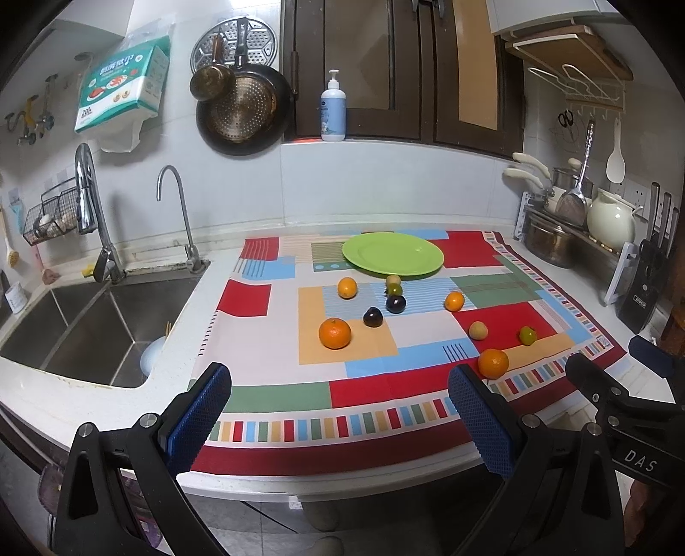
The small orange @ (334,331) is approximately 41 millimetres in width.
The green plate and the small orange @ (334,331) differ in depth, and the closer of them is the small orange.
Going straight from the green plate @ (379,252) to the small orange @ (334,331) covers 306 millimetres.
